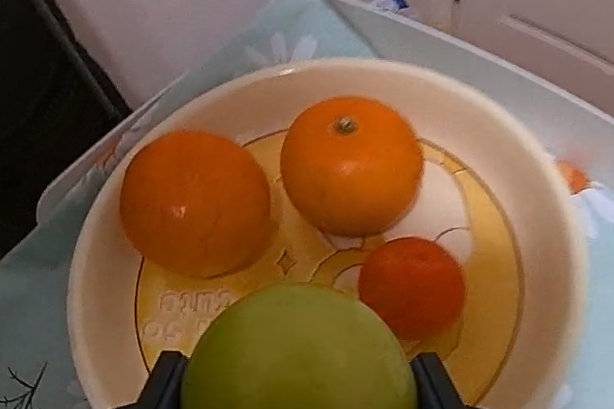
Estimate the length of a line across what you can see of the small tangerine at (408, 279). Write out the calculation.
Physical size ≈ 3.8 cm
Endpoints: (378, 246), (451, 326)
Size in the image = sqrt((451 - 378)^2 + (326 - 246)^2) = 108 px
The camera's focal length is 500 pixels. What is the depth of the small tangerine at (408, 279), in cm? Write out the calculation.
Depth = focal length * physical size / size in the image = 500 * 3.8 / 108 = 17.6 cm
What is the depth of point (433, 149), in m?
0.224
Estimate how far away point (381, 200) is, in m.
0.183
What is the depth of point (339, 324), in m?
0.097
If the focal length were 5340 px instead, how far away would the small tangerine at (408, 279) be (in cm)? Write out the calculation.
Depth = focal length * physical size / size in the image = 5340 * 3.8 / 108 = 187.9 cm
